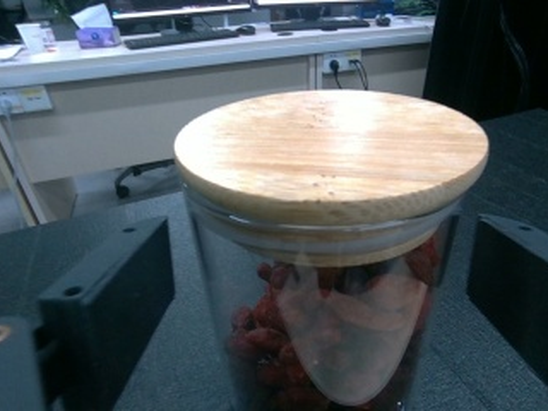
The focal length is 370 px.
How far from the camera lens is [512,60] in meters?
1.221

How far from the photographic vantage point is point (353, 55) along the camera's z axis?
1.495m

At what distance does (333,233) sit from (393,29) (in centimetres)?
168.5

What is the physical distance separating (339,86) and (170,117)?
2.293ft

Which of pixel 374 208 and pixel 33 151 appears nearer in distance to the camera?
pixel 374 208

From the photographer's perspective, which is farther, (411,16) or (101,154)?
(411,16)

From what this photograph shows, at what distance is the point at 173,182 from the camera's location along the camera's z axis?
6.589 ft

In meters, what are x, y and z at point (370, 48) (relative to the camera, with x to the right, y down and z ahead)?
(0.404, -0.654, 1.529)

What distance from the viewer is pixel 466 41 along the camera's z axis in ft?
4.108

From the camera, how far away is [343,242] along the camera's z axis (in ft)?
0.281

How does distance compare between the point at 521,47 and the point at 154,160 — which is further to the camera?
the point at 154,160

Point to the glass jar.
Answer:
(331, 283)

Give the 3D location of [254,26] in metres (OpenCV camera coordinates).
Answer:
(-0.086, -0.793, 1.649)

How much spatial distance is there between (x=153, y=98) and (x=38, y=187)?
581mm

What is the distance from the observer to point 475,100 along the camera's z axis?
1304mm

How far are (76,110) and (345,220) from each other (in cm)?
149.8

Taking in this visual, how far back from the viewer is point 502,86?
50.56 inches

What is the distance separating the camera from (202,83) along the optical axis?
1418mm
